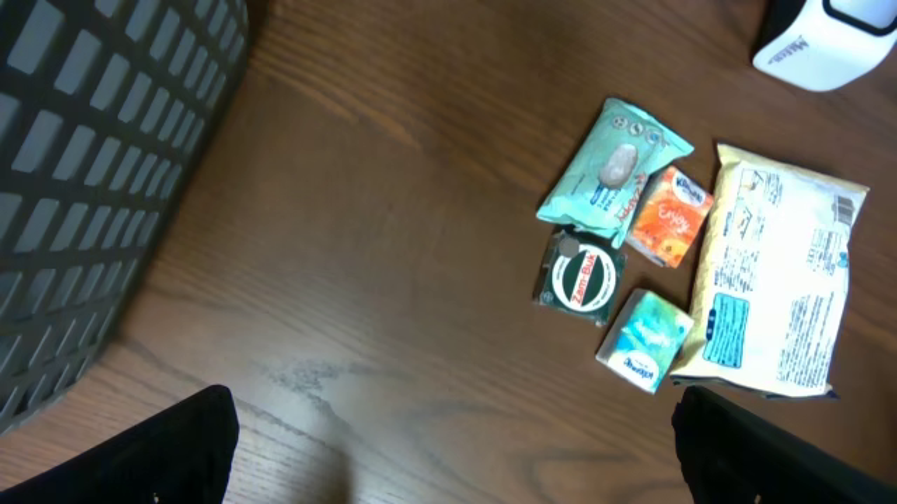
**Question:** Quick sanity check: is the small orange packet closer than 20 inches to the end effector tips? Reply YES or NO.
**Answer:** YES

